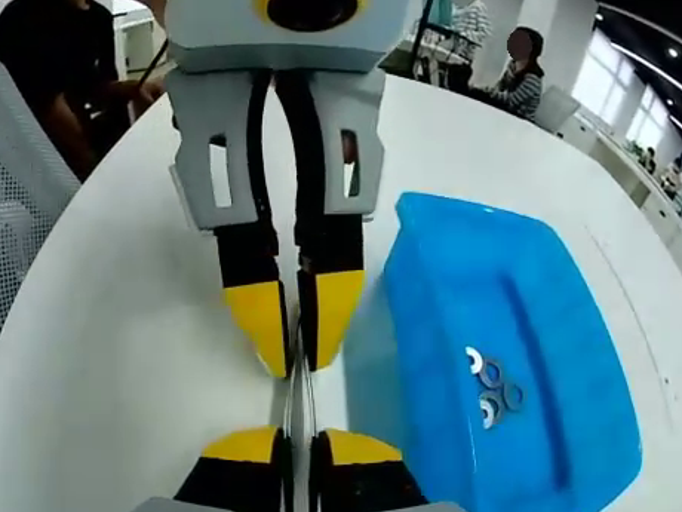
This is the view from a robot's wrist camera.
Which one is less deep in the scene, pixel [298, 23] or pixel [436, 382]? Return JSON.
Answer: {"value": "pixel [298, 23]"}
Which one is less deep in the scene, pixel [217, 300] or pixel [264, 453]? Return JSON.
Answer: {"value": "pixel [264, 453]"}
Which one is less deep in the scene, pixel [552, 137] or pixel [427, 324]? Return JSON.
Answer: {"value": "pixel [427, 324]"}
